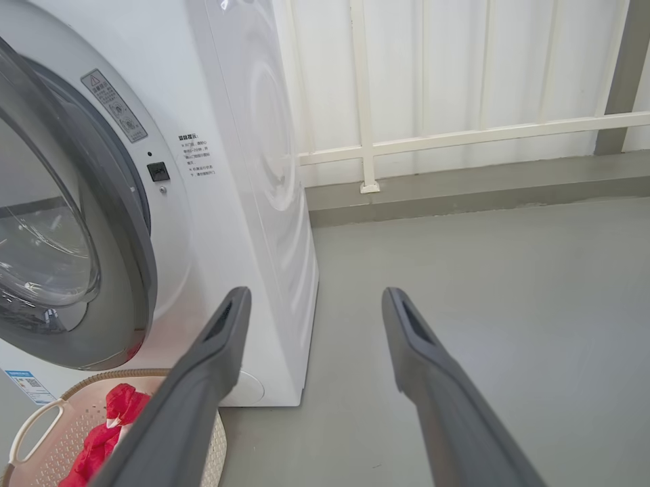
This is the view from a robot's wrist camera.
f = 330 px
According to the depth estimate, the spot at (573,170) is 134.8 cm from the camera.
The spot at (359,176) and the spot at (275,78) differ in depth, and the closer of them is the spot at (275,78).
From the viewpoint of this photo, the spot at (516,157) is 150.5 cm away.
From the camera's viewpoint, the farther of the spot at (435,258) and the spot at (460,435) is the spot at (435,258).
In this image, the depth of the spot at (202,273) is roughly 47.2 cm.
